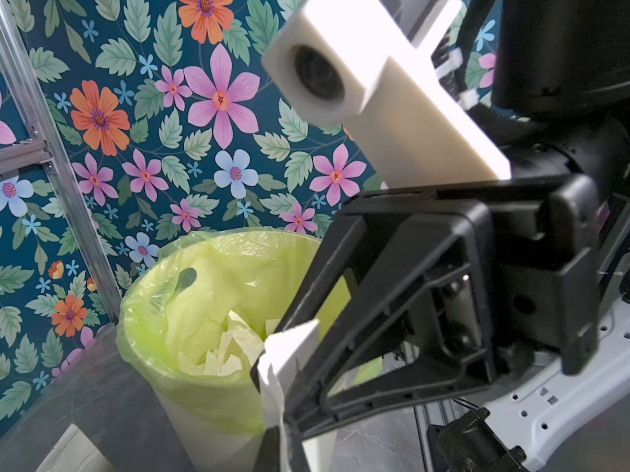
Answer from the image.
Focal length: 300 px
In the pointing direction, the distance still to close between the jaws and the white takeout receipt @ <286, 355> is 25 mm.
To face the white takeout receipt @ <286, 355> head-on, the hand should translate 0 mm left and 11 mm up.
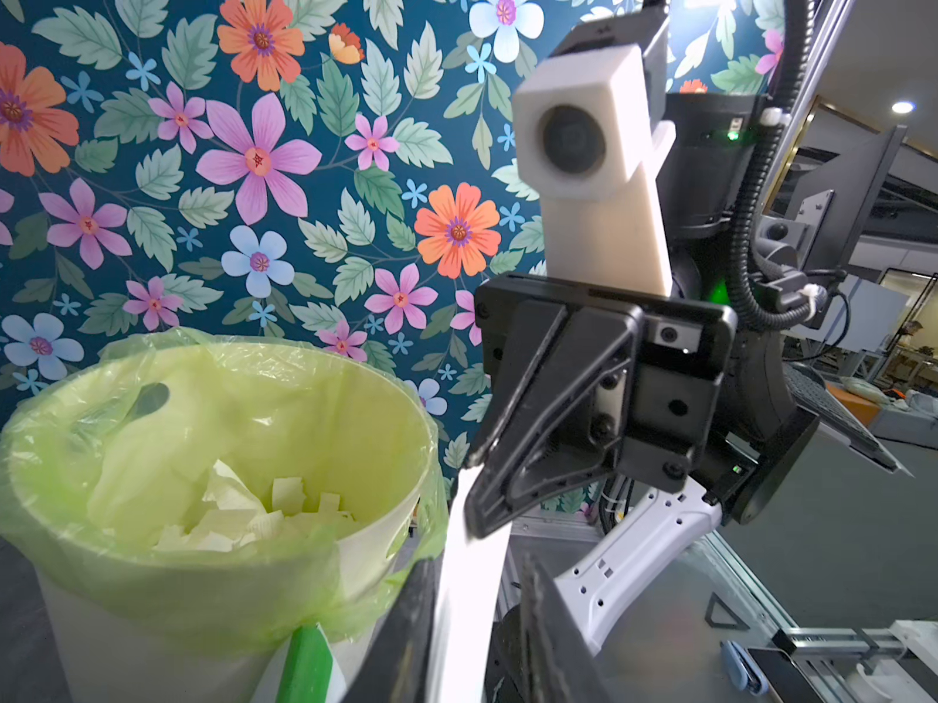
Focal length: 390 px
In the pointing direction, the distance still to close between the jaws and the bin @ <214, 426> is 256 mm.
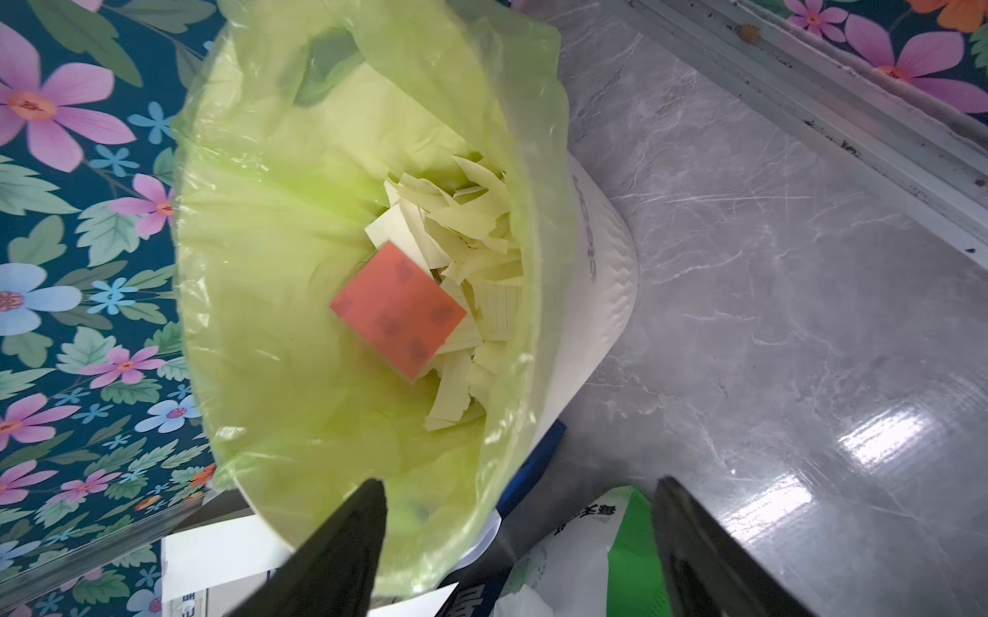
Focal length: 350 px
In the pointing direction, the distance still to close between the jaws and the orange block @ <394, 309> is 204 mm.
